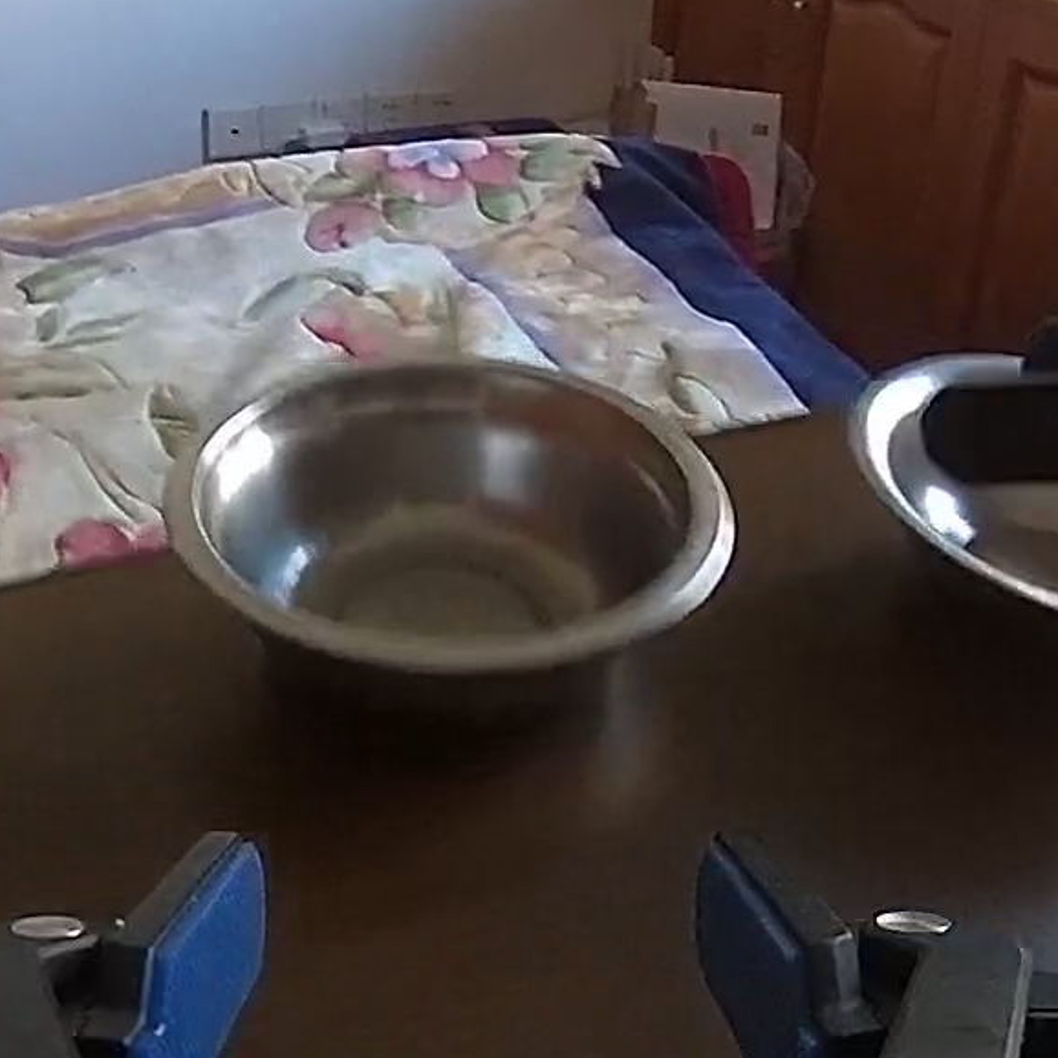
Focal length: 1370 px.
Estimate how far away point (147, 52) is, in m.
1.808
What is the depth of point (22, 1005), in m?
0.087
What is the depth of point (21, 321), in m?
1.027
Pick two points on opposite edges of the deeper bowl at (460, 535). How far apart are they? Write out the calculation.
True size ≈ 12.3 cm
Opposite edges: (171, 524), (734, 524)
Apparent size = 734 − 171 = 563 px
